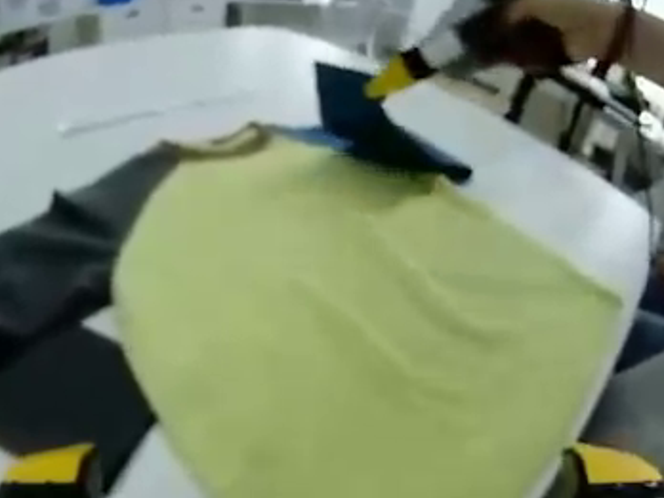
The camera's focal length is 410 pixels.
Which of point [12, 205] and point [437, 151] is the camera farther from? point [437, 151]
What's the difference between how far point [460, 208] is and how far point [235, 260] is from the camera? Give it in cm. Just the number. 11.8
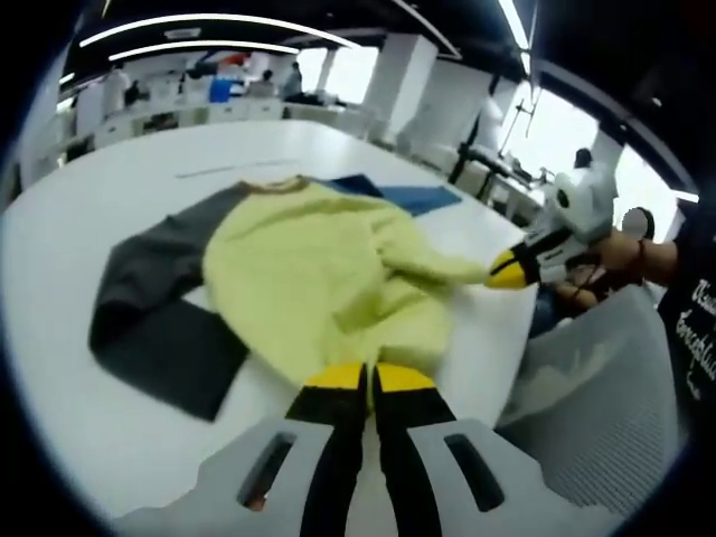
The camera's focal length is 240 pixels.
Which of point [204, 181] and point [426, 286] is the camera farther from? point [204, 181]
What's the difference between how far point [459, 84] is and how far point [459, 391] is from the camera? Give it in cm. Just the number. 330.2
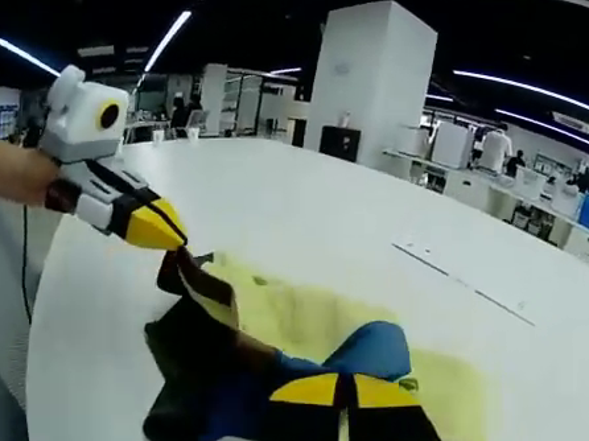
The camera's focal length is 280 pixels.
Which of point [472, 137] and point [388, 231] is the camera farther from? point [472, 137]
